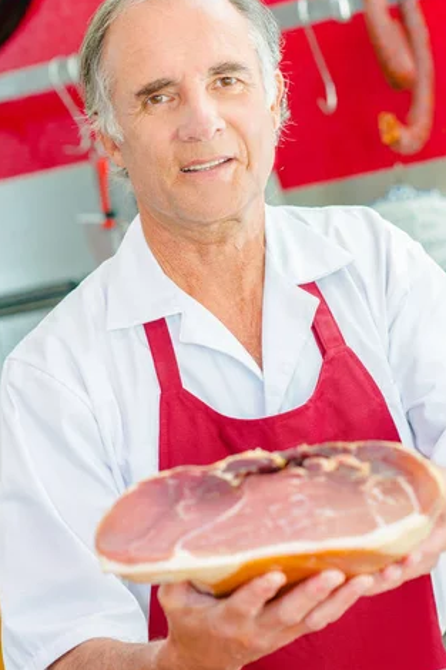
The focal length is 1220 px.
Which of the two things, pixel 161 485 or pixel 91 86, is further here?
pixel 91 86

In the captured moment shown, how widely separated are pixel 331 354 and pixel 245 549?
0.65 metres

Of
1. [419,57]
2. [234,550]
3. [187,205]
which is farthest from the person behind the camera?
[419,57]

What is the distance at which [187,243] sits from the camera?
5.47 ft

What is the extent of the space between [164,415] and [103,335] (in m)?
0.15

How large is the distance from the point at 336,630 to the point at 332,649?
0.02 m

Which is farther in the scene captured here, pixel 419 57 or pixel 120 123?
pixel 419 57

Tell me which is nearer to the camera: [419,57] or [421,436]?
[421,436]

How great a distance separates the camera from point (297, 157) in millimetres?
3089

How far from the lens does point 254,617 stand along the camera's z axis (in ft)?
3.54

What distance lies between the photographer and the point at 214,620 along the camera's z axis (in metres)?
1.09

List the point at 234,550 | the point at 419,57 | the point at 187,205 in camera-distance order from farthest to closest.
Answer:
the point at 419,57 → the point at 187,205 → the point at 234,550

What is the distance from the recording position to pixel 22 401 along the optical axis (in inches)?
62.8

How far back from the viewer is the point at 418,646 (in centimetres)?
161

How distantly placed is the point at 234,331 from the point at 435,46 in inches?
58.8

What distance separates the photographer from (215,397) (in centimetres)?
166

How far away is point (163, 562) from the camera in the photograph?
1064mm

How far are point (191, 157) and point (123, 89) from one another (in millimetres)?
148

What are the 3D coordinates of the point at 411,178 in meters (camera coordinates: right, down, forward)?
(0.46, -0.38, 2.97)

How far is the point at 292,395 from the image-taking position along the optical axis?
166cm

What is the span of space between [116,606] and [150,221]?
0.54m

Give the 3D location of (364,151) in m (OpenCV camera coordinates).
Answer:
(0.35, -0.45, 3.02)

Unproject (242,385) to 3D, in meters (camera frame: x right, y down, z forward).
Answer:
(0.03, 0.07, 1.67)
